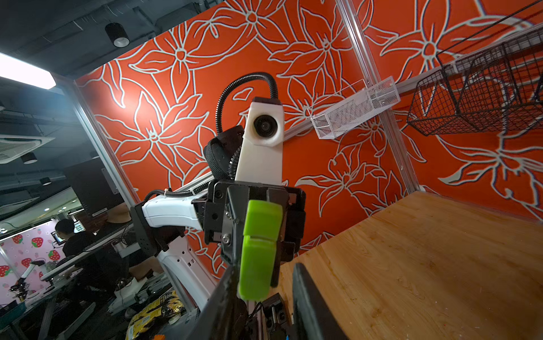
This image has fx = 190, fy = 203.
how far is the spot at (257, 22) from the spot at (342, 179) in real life 659 millimeters
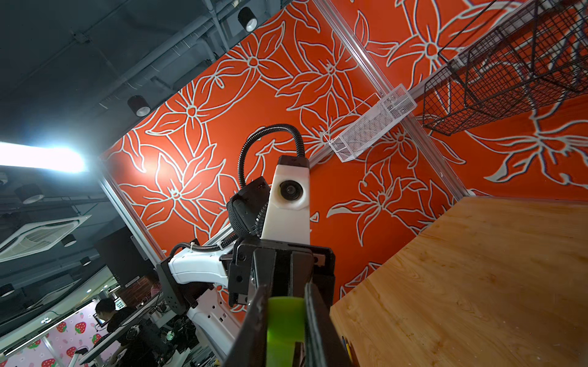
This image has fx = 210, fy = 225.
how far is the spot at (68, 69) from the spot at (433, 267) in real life 3199 millimeters
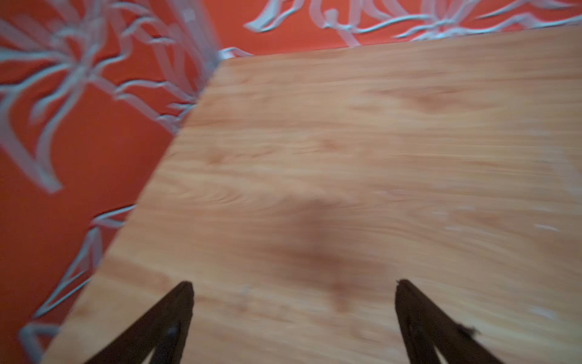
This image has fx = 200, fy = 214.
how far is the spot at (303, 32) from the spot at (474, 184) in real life 387 millimeters
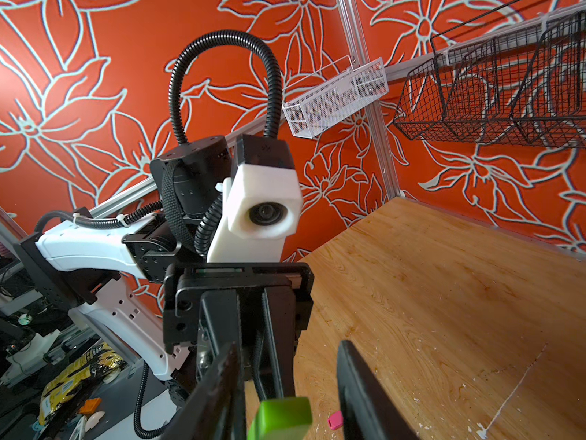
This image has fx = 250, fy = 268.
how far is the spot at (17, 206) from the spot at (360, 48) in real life 983 millimeters
